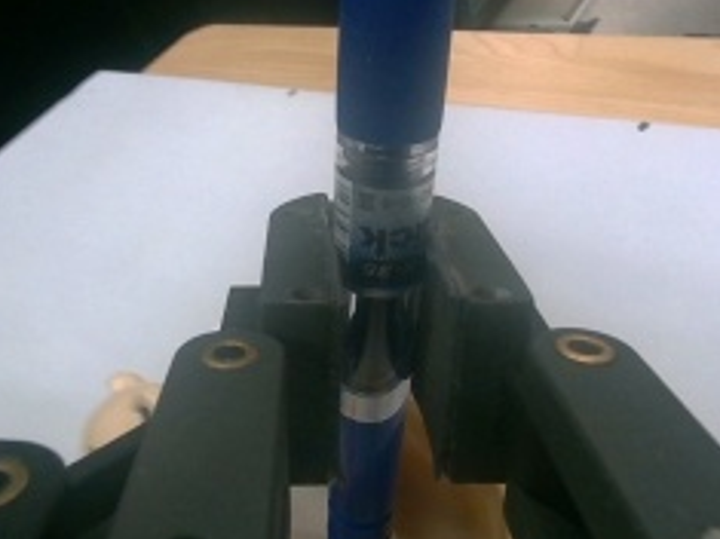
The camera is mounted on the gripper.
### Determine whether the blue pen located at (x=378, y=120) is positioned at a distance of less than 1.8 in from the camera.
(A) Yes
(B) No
B

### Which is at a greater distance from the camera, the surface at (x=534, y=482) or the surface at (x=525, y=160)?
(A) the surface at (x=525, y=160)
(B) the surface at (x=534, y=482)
A

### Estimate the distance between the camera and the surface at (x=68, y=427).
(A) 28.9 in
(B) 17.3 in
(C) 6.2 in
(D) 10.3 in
D

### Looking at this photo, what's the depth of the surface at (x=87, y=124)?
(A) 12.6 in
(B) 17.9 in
B

